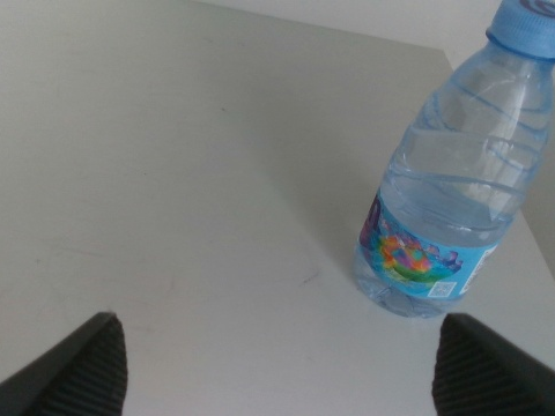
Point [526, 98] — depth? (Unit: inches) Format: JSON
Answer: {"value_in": 8.6}
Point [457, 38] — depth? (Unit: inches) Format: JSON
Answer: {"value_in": 24.0}
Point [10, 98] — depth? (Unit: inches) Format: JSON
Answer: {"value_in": 14.5}
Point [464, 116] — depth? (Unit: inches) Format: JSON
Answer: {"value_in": 9.1}
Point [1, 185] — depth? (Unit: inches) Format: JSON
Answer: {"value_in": 12.0}
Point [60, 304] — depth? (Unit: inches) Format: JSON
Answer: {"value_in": 10.0}
